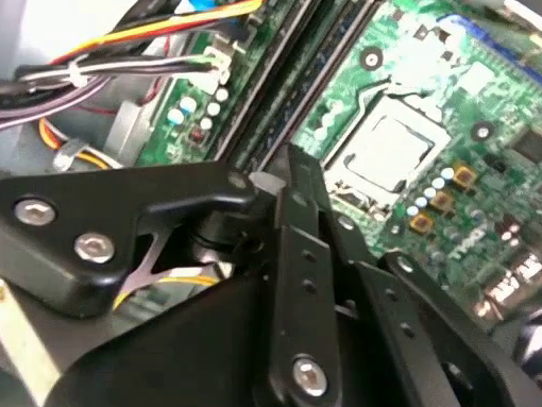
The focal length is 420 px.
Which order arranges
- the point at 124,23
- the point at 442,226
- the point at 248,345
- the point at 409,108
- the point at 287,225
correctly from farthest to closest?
the point at 442,226 > the point at 409,108 > the point at 124,23 > the point at 287,225 > the point at 248,345

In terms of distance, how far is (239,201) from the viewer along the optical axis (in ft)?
0.369

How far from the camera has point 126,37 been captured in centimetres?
15.7

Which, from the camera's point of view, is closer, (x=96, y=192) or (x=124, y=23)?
(x=96, y=192)

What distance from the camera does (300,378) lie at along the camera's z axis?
0.064 metres

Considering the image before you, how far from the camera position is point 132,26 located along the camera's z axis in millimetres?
155

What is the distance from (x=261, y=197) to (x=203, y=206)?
0.025 meters

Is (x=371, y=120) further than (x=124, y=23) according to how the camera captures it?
Yes

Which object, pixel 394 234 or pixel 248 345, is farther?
pixel 394 234

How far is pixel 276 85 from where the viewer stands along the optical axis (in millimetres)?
213

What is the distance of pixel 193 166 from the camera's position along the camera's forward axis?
114mm

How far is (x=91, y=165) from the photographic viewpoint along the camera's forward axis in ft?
0.729

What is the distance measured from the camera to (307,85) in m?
0.210

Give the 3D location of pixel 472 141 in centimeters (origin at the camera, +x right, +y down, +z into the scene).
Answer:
(11.1, -3.4, 23.3)

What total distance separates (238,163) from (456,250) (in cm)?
15.2

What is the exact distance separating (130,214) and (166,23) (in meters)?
0.100

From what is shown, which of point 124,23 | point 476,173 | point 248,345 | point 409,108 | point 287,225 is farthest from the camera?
point 476,173

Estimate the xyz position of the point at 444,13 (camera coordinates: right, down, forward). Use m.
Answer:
(0.082, -0.090, 0.198)

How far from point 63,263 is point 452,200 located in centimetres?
22.6

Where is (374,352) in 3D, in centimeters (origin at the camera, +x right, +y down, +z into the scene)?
(2.1, 3.0, 8.4)

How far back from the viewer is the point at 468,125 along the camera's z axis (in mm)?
228

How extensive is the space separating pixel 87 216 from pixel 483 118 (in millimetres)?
214
